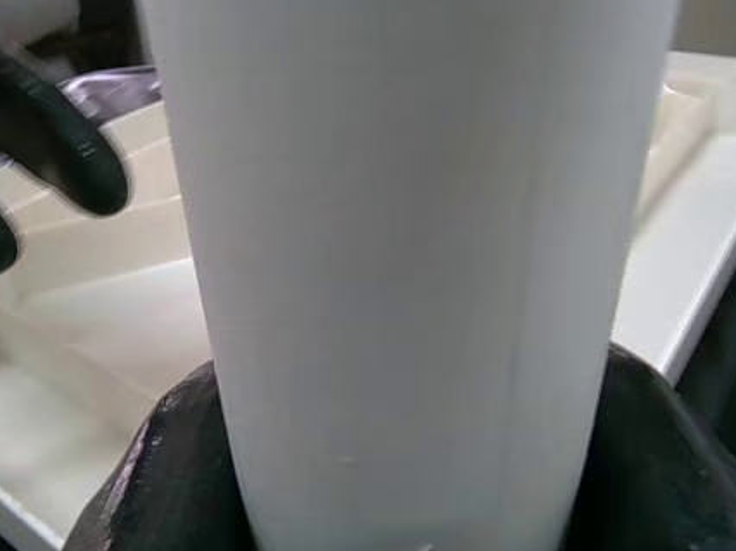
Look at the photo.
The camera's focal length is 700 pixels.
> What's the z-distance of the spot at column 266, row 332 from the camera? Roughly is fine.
2 inches
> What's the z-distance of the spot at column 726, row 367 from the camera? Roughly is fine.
10 inches
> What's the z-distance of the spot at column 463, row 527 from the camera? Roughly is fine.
2 inches
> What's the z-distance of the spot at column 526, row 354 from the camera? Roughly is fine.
2 inches
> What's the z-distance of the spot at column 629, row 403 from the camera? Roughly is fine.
3 inches
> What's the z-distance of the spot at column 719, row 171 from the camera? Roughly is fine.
14 inches
